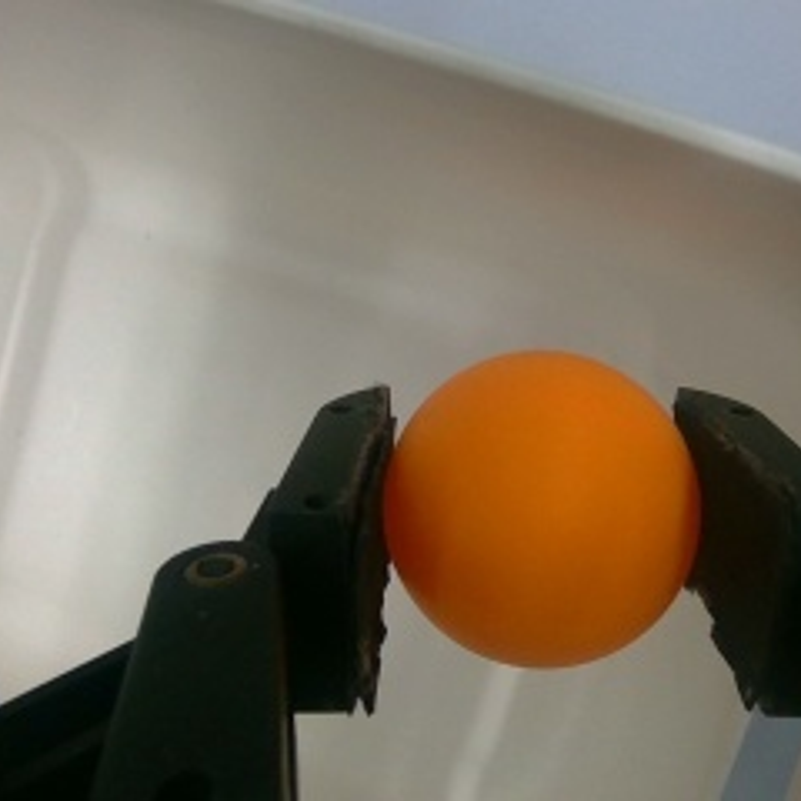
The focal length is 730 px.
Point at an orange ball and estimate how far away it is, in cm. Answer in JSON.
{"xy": [542, 505], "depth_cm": 7.9}
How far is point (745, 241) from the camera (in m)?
0.20
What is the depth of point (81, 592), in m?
0.24
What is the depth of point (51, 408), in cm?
23.7
